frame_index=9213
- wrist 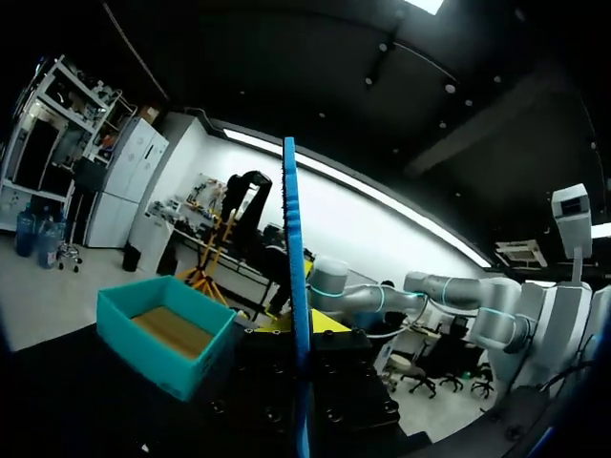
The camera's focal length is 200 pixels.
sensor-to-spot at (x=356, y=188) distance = 11 ft
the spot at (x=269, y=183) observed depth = 8 ft
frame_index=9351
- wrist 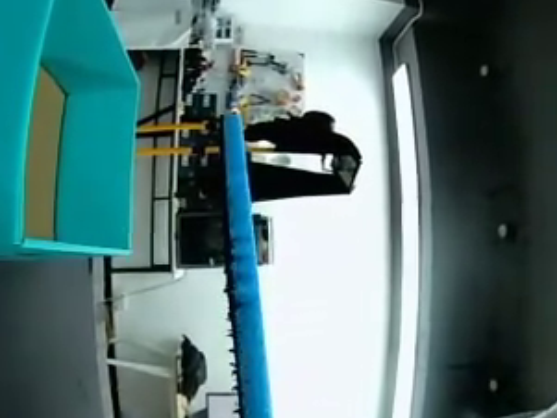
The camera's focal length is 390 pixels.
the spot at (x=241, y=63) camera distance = 11 ft
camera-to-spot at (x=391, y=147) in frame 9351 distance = 11 ft
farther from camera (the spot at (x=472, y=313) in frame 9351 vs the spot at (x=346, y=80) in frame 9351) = the spot at (x=346, y=80) in frame 9351
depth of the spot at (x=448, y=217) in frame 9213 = 10 ft
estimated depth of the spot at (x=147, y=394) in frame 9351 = 9 ft
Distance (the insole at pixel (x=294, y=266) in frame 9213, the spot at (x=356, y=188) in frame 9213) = 11 ft
